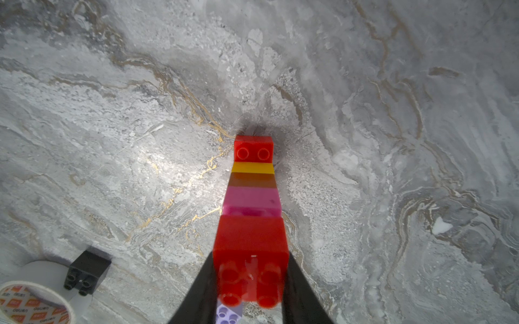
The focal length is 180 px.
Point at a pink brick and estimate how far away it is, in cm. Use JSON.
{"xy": [247, 200], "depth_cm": 10.5}
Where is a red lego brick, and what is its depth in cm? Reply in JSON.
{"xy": [253, 147], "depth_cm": 14.0}
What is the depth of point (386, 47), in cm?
13.9
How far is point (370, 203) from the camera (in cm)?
18.4
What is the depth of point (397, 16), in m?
0.13
